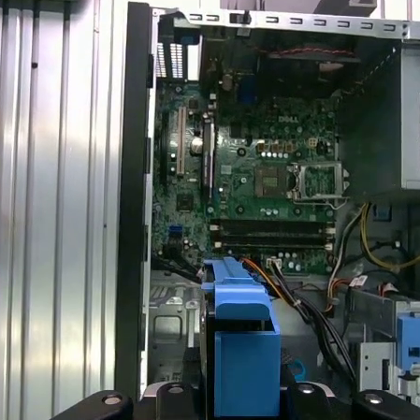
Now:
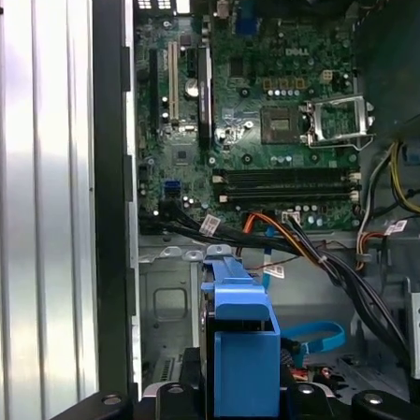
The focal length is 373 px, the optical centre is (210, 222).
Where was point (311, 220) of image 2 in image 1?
[290, 265]
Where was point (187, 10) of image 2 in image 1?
[196, 78]
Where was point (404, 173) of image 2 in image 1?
[373, 227]
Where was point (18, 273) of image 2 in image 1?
[39, 293]
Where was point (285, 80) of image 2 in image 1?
[277, 144]
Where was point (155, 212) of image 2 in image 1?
[160, 252]
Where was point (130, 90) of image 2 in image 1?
[150, 172]
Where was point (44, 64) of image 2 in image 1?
[70, 114]
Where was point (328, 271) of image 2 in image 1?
[301, 313]
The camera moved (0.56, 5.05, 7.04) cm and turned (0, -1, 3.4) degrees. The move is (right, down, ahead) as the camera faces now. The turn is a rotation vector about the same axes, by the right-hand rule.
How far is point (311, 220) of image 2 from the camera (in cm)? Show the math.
Match in image 1: (290, 265)
Lens distortion: small
Corrected for the turn = (290, 265) rotated by (0, 1, -3.4) degrees = (299, 260)
Disparity in y = 260 - 220 = 40 px
Pixels from centre = 260 - 222 = 38 px
Depth = (focal length * move down - pixels from centre * move ahead) / disparity = (373 * 5.05 - 38 * 7.04) / 40 = (1883.65 - 267.52) / 40 = 1616.13 / 40 = 40.4 cm
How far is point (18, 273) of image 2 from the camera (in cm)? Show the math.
Match in image 1: (39, 293)
Lens distortion: small
Corrected for the turn = (39, 293) rotated by (0, 1, -3.4) degrees = (51, 302)
Disparity in x = 51 - 18 = 33 px
Pixels from centre = 51 - 210 = -159 px
Depth = (focal length * move right - pixels from centre * move ahead) / disparity = (373 * 0.56 - (-159) * 7.04) / 33 = (208.88 - (-1119.36)) / 33 = 1328.24 / 33 = 40.2 cm
